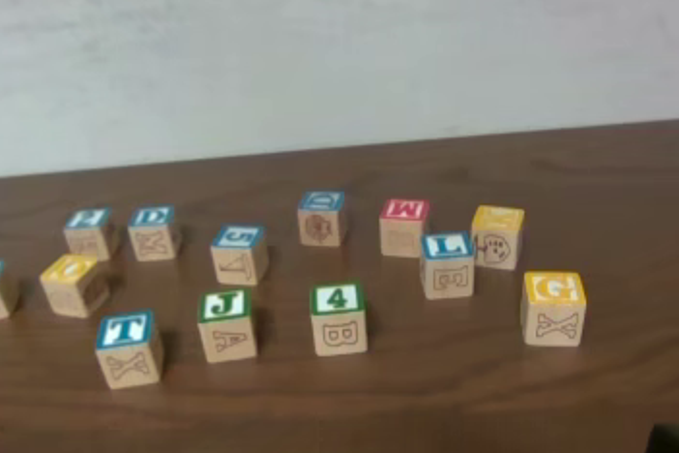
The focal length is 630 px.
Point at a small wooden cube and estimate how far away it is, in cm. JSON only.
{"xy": [556, 301], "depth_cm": 33.8}
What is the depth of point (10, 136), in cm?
62.1
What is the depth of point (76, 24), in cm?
56.0
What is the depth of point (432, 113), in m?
0.595
